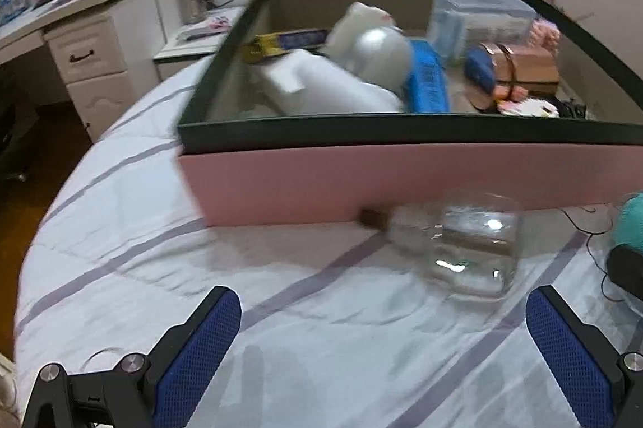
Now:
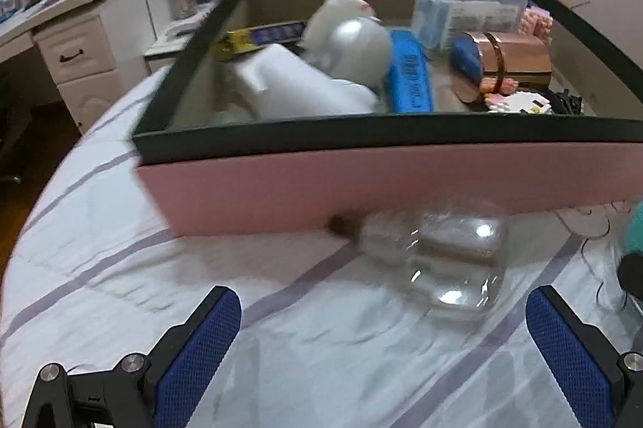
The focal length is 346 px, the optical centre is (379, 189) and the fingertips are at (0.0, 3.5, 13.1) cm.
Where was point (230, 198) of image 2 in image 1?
[267, 188]
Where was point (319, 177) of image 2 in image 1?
[352, 170]
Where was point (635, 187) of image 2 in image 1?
[635, 188]
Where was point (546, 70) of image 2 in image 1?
[554, 80]
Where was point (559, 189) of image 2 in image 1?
[565, 188]
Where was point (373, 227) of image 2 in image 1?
[401, 218]
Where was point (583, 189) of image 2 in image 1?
[587, 188]
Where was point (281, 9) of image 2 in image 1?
[302, 16]
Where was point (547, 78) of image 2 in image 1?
[555, 88]
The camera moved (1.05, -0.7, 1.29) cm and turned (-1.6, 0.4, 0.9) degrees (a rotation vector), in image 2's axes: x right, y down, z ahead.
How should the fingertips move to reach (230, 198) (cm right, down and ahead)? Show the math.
In image 1: (267, 188)
Lens distortion: too large to triangulate
Estimated depth ≈ 12.5 cm
Right of the camera ≈ -5.8 cm
Down from the camera ≈ 0.4 cm
From the fingertips = (right, down, depth) - fingertips = (-5.8, 0.4, 12.5) - (0.0, 3.5, 13.1) = (-5.8, -3.1, -0.6) cm
Between the fingers? no
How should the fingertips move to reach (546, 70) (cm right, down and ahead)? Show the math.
In image 1: (554, 80)
Lens distortion: too large to triangulate
Estimated depth ≈ 18.9 cm
Right of the camera ≈ 10.4 cm
Down from the camera ≈ -7.4 cm
From the fingertips = (right, down, depth) - fingertips = (10.4, -7.4, 18.9) - (0.0, 3.5, 13.1) = (10.4, -10.9, 5.8) cm
Between the fingers? no
